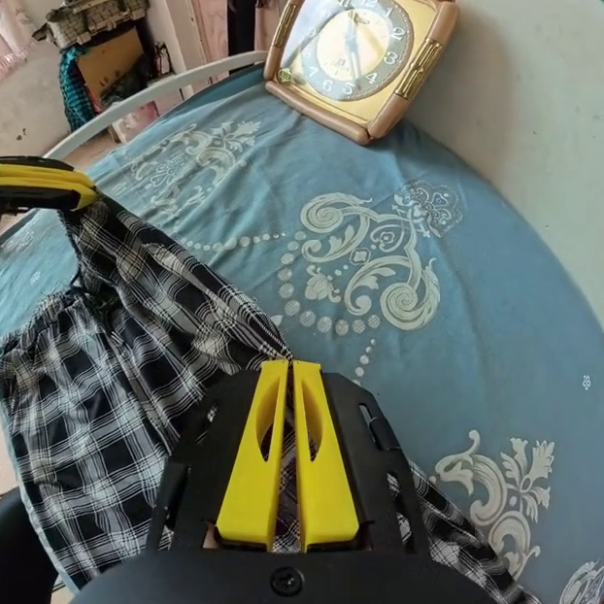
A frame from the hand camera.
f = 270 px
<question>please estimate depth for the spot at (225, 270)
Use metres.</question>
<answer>approximately 0.361 metres</answer>
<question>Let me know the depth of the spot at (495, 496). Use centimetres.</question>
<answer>approximately 22.8 centimetres</answer>
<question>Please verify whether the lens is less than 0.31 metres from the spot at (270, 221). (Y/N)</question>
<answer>N</answer>
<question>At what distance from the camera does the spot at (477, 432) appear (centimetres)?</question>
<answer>approximately 26.5 centimetres</answer>
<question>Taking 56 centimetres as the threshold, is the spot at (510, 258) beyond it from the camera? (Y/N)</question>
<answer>N</answer>
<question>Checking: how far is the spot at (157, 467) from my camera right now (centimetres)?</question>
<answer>approximately 24.0 centimetres</answer>
